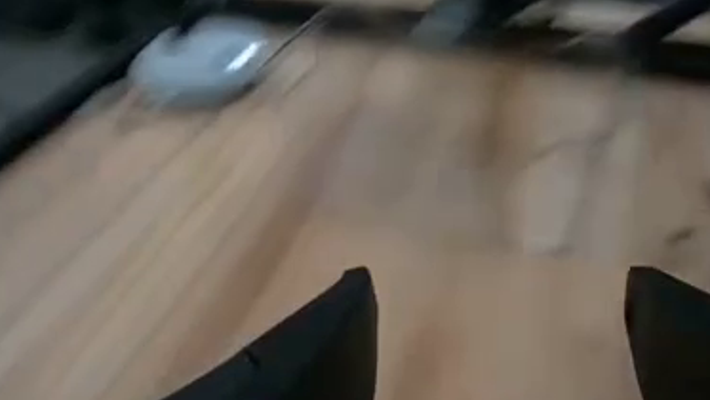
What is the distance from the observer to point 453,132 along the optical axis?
0.562 meters

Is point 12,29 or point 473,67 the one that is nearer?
point 473,67

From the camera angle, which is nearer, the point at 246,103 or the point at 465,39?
the point at 246,103

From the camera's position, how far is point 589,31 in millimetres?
671

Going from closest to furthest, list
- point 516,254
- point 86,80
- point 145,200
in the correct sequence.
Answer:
point 516,254, point 145,200, point 86,80

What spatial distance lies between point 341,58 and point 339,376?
2.074 feet

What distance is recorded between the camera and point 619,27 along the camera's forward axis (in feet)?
2.205

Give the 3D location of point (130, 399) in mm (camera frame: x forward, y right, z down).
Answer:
(375, -128, 115)

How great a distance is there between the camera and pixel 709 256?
0.419 meters

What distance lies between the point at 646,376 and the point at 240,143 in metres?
0.507

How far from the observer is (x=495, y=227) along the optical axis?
0.462 metres

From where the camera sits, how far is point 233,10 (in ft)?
2.516

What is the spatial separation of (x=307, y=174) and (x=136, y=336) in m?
0.188

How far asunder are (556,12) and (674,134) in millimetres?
245

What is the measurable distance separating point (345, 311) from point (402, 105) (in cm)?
52.8

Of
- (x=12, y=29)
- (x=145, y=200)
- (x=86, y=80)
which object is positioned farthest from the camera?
(x=12, y=29)

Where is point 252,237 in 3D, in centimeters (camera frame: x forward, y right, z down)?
(47.4, -7.5, 2.7)

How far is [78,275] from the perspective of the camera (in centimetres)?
45.8

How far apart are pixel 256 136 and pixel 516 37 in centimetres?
31.3

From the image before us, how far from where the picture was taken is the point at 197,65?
2.076ft

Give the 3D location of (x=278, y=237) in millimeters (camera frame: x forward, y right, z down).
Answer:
(472, -55, 27)

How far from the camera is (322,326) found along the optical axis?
0.083 m

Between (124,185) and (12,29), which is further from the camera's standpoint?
(12,29)
